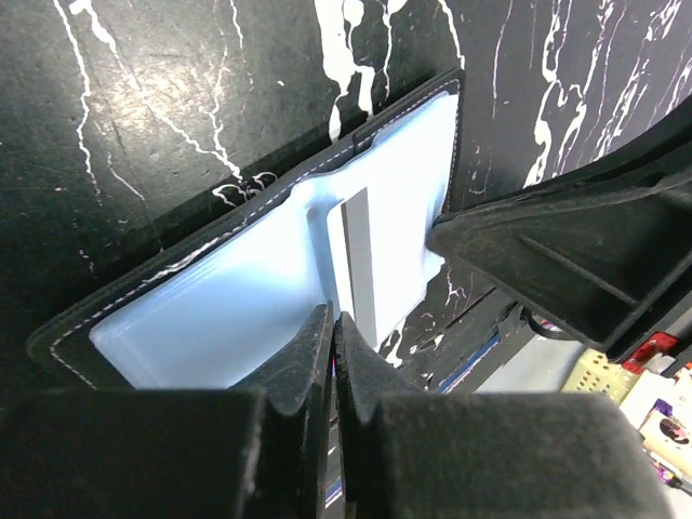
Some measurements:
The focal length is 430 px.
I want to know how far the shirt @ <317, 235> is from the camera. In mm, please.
I don't see any shirt in this image.
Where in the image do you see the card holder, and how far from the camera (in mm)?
<239, 304>, 129mm
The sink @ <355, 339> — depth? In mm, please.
I can't find the sink in this picture.
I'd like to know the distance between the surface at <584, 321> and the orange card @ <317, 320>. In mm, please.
This photo doesn't show any orange card.
